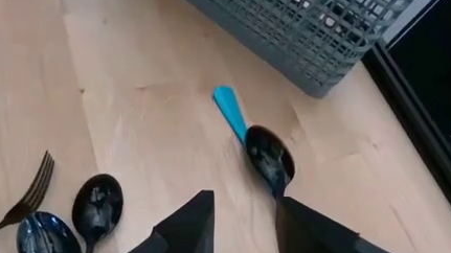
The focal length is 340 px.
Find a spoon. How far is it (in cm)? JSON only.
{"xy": [98, 203], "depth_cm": 24.3}
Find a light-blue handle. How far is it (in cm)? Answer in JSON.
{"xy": [224, 93], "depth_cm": 32.0}
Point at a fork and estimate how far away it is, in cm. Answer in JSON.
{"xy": [28, 204], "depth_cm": 24.1}
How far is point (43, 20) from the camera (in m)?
0.32
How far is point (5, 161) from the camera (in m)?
0.25
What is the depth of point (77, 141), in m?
0.27
